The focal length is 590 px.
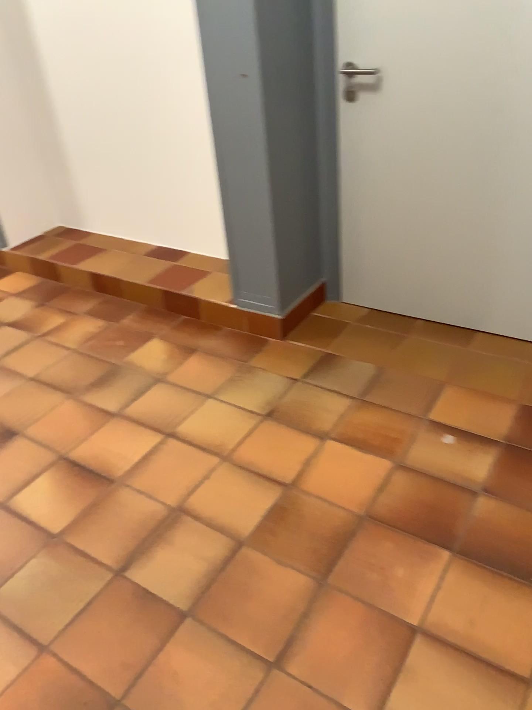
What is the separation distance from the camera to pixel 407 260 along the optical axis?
2477mm

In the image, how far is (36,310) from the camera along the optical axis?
298 cm

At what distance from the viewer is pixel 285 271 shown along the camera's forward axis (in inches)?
99.5

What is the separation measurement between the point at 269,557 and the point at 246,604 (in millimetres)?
151

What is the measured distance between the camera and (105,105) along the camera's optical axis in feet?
9.71

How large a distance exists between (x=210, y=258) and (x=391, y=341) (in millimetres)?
1064

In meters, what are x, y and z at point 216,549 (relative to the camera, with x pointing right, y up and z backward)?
(-0.13, -0.56, -1.64)

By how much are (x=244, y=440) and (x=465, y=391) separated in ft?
2.72

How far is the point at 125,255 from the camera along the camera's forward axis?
125 inches

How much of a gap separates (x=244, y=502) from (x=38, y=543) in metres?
0.60

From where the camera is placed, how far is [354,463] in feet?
6.19

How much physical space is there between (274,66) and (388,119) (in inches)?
18.4

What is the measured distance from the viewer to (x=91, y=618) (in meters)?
1.49

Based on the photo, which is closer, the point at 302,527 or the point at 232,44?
the point at 302,527

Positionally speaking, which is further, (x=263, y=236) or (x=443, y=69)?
(x=263, y=236)

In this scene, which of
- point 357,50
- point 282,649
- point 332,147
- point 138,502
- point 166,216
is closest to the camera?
point 282,649

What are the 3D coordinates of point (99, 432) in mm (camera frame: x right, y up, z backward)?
(-592, -306, -2117)

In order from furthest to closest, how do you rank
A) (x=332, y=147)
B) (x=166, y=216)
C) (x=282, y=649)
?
1. (x=166, y=216)
2. (x=332, y=147)
3. (x=282, y=649)

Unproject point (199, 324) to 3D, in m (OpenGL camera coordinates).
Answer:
(-0.30, 0.10, -2.70)

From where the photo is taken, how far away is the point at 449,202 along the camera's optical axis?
2.25 m

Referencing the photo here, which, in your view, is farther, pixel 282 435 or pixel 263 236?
pixel 263 236

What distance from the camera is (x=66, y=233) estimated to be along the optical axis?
3.54 metres

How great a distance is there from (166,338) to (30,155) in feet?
5.26
